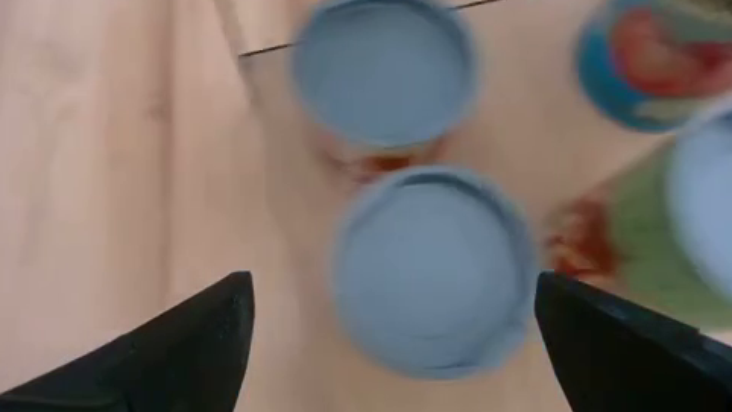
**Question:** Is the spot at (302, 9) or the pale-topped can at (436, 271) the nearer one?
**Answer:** pale-topped can at (436, 271)

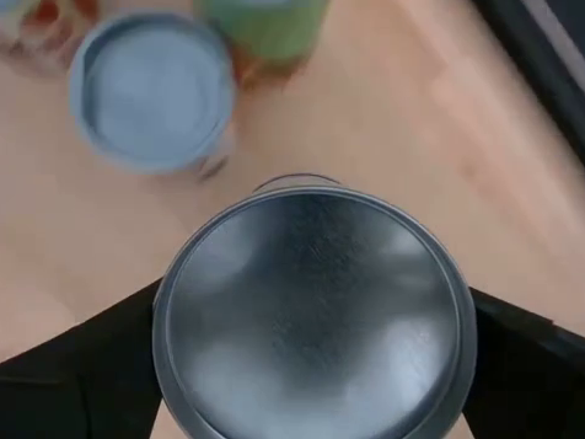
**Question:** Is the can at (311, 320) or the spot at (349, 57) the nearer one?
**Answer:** can at (311, 320)

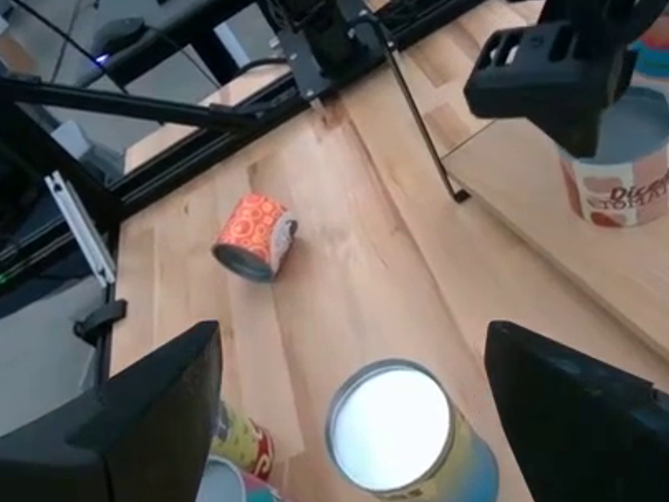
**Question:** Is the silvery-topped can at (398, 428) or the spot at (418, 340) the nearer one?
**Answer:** silvery-topped can at (398, 428)

